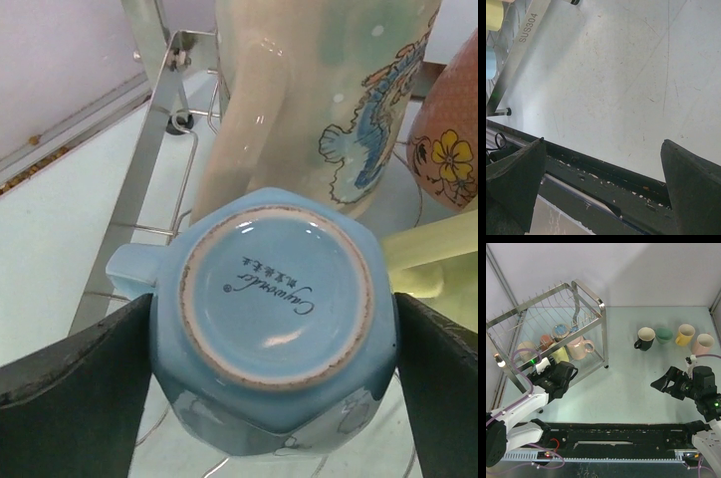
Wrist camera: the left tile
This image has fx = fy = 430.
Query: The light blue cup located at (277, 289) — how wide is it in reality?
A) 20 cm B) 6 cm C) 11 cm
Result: B
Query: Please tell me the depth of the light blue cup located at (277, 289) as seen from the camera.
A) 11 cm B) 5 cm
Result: A
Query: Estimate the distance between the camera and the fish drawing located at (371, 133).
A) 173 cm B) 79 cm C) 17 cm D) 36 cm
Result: C
